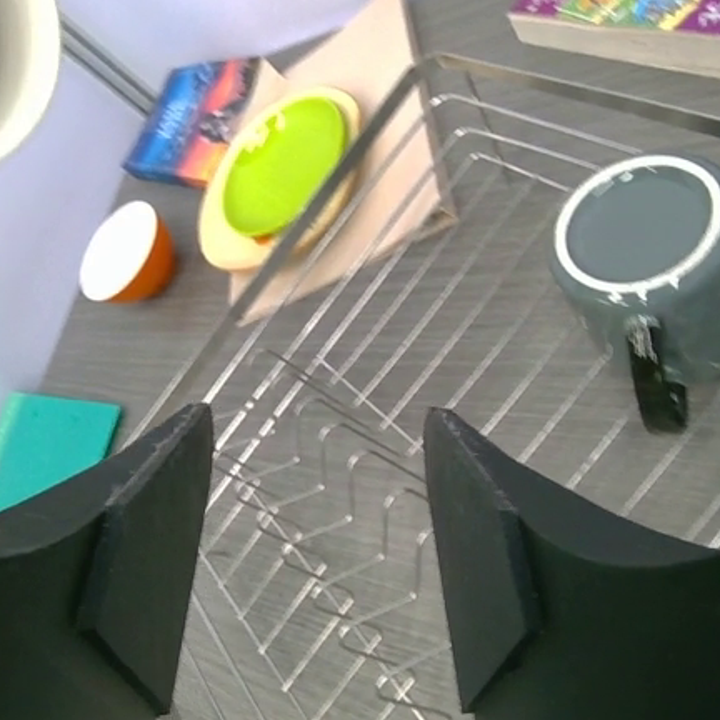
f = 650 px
How far is the dark grey mug from my fingertips, in cm?
20.0
if the hand moves 6 centimeters straight ahead, does it still fall short of the dish rack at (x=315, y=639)
Answer yes or no.
no
